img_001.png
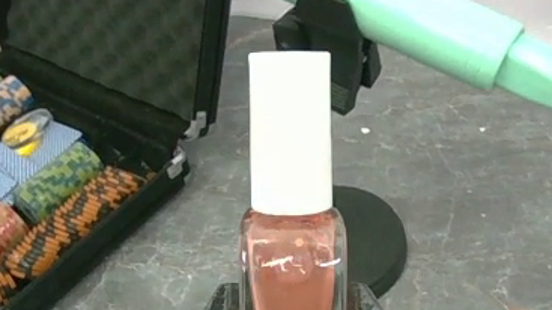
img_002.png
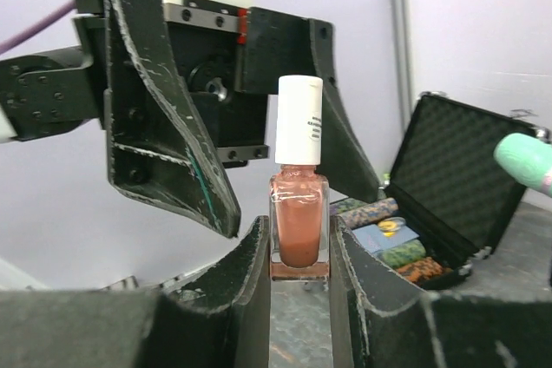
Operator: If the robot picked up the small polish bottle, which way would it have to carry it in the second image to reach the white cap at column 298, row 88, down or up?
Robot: up
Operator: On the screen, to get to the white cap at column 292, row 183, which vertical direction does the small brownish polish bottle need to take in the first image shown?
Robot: up
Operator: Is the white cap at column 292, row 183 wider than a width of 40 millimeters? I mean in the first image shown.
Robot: no
